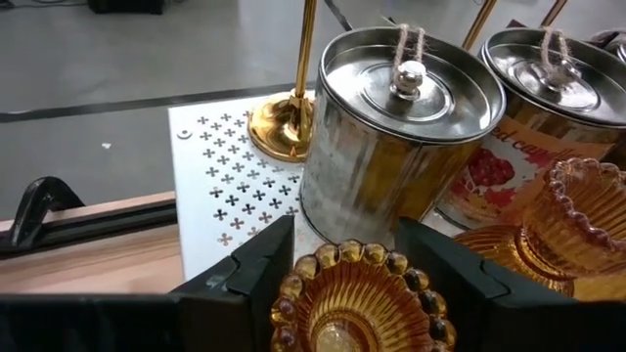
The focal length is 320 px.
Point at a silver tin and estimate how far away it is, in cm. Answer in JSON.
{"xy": [394, 145], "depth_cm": 11.3}
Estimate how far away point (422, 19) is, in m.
2.535
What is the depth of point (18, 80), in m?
1.669
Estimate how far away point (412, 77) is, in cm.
12.6
